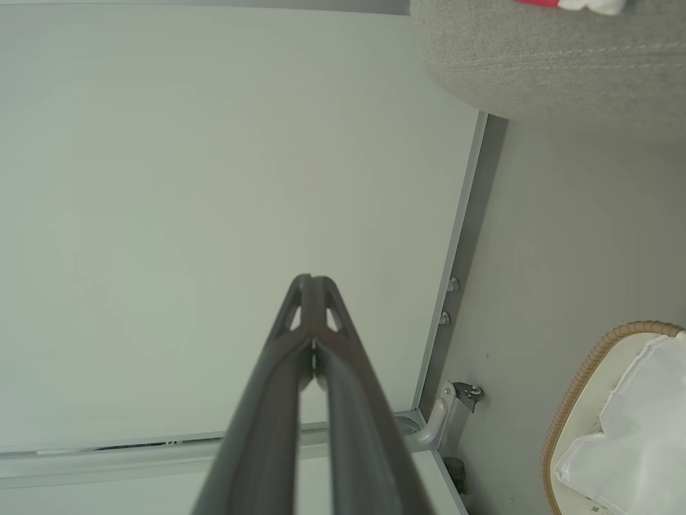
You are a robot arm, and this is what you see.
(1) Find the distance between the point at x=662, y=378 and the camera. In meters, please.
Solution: Roughly 0.383m.
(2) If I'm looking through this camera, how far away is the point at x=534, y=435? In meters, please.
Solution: About 0.668m from the camera.
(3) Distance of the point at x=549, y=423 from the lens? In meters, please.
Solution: 0.639m, roughly.
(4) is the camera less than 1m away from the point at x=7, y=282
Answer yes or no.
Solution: yes
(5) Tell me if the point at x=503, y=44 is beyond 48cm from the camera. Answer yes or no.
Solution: no
